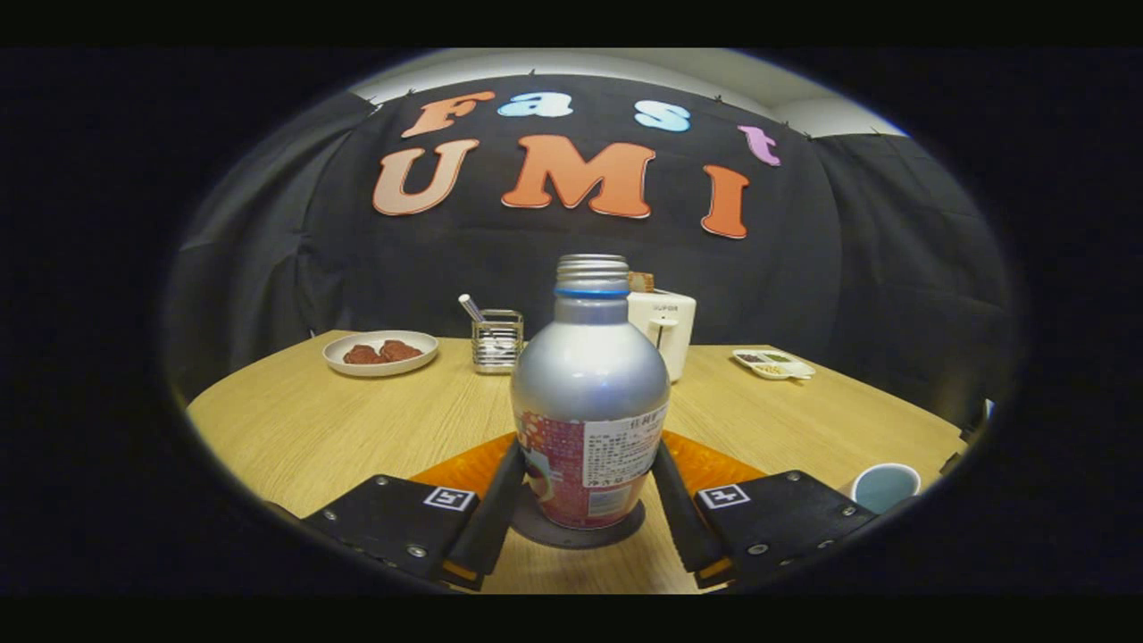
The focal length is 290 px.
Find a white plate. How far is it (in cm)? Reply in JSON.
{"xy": [796, 369], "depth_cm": 46.4}
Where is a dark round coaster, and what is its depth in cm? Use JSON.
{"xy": [533, 525], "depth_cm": 14.1}
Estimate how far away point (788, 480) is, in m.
0.070
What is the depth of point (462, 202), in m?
0.633
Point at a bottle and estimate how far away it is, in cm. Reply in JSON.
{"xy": [589, 376], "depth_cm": 9.7}
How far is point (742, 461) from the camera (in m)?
0.223
